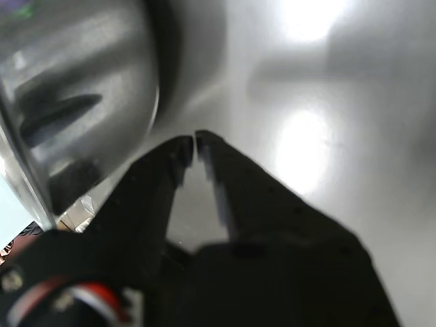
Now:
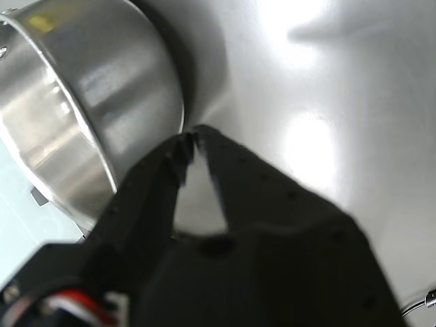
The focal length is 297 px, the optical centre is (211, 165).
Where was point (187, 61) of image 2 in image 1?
[174, 34]
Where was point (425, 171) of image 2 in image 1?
out of view
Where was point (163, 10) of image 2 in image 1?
out of view
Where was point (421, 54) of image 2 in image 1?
out of view
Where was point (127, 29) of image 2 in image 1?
out of view
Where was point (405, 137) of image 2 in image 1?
out of view
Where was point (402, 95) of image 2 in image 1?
out of view
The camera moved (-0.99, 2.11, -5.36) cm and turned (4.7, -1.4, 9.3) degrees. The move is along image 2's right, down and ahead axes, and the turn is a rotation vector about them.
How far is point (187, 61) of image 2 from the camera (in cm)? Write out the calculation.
In image 1: (174, 34)
Lens distortion: too large to triangulate
Estimated depth: about 21.1 cm
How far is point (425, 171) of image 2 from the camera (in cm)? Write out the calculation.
In image 1: out of view, so can't triangulate
Estimated depth: about 16.2 cm
